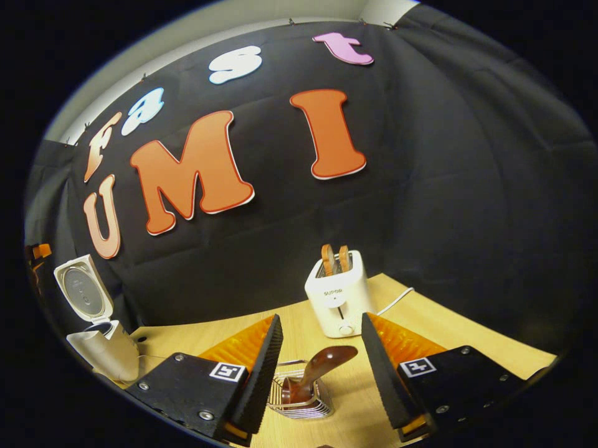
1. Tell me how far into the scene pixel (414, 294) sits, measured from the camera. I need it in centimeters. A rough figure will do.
Around 42 cm.
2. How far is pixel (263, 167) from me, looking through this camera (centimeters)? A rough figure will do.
Around 48 cm.
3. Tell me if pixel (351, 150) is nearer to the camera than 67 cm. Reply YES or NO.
YES.
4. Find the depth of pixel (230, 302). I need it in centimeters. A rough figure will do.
Around 55 cm.
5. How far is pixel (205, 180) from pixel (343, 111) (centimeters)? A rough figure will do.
Around 43 cm.
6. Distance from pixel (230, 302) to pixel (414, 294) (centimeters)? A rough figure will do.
Around 53 cm.
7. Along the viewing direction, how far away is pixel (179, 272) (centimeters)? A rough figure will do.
Around 51 cm.
